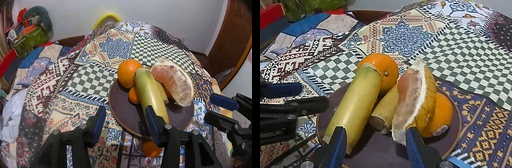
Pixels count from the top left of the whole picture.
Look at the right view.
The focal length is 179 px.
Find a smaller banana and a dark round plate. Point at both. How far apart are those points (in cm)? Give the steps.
Smaller banana: pixel (384, 110), depth ≈ 21.3 cm
Dark round plate: pixel (380, 157), depth ≈ 19.5 cm
Offset in the image plane ≈ 5.4 cm
Depth offset = 21.3 - 19.5 = 1.8 cm
Total distance = √(offset in the image plane² + depth offset²) = √(5.4² + 1.8²) = 5.7 cm
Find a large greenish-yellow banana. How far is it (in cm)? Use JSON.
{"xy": [354, 105], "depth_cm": 19.8}
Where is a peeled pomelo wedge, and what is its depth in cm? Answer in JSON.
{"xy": [412, 100], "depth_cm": 17.8}
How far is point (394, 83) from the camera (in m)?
0.265
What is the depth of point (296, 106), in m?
0.148
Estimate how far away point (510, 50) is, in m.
0.339
